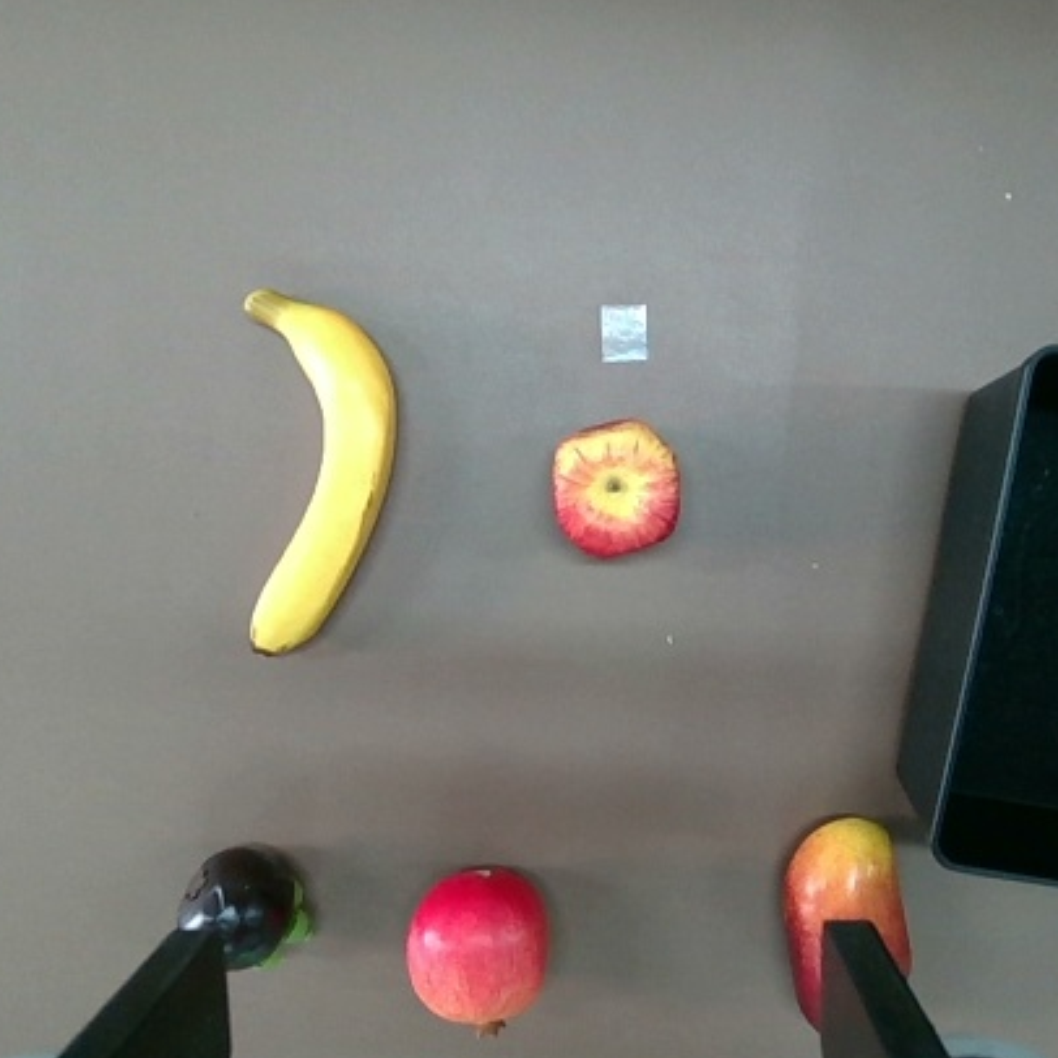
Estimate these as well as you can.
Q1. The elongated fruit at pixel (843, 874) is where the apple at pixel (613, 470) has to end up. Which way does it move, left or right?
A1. right

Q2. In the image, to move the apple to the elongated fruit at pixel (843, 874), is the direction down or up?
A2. down

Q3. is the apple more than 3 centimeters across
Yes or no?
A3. Yes.

